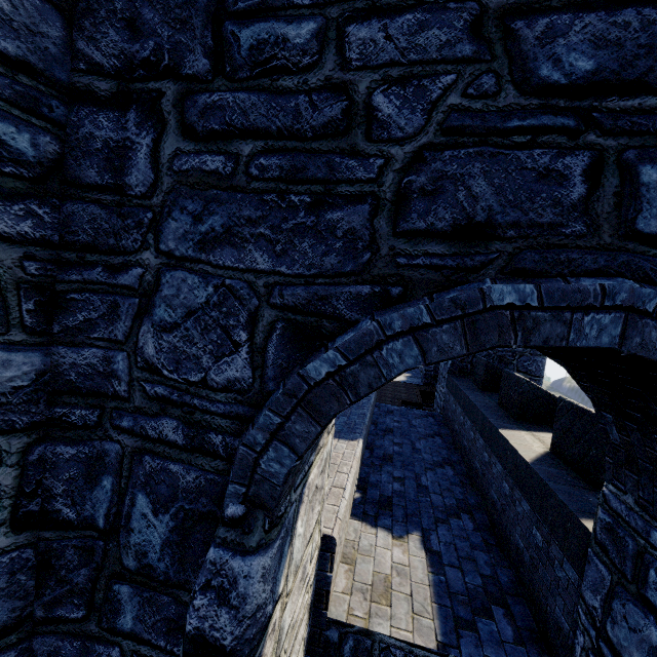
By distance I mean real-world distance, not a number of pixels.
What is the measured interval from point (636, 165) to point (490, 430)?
21.9ft

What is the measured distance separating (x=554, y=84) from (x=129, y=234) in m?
2.35

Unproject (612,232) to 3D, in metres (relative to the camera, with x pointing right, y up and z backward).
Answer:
(1.28, 0.43, -1.48)

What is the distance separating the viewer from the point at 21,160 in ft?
5.80

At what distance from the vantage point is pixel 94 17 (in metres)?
1.89

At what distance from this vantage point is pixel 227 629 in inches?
65.4

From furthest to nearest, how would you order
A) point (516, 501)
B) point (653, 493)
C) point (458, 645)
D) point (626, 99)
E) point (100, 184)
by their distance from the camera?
point (516, 501), point (458, 645), point (653, 493), point (100, 184), point (626, 99)

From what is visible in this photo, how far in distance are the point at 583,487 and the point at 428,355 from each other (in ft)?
15.3

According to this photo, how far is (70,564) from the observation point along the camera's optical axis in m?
2.11

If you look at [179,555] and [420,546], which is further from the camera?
[420,546]

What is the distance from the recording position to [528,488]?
4996mm

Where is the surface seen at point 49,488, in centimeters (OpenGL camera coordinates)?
(-174, -100, -205)

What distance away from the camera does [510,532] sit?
17.7 ft

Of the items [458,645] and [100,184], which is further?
[458,645]

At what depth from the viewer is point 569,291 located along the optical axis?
56.7 inches

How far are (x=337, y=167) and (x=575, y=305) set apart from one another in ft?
4.27

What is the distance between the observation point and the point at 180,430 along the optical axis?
1965mm

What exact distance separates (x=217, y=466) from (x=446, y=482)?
23.5 feet

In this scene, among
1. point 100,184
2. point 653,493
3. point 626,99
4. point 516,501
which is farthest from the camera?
point 516,501

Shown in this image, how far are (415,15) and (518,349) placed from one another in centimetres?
1303

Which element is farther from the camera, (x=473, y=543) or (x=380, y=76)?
(x=473, y=543)

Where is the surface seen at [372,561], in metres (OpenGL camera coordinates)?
(0.66, -3.50, -4.95)

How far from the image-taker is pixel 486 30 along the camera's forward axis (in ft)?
5.10
